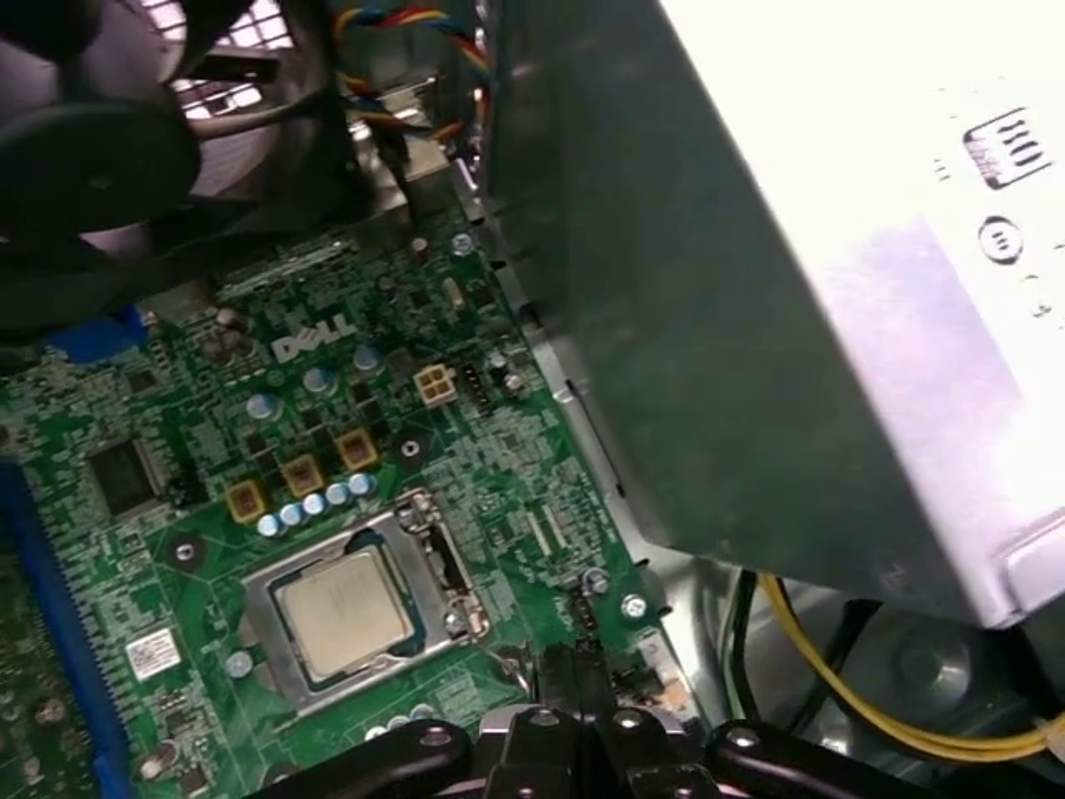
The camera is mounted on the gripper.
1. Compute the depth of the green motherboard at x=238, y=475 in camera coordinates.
~207 mm
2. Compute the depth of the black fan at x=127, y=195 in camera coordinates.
~125 mm
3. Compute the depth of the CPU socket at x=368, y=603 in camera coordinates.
~199 mm
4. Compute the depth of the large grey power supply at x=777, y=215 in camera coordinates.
~82 mm
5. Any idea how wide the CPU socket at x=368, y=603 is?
~64 mm
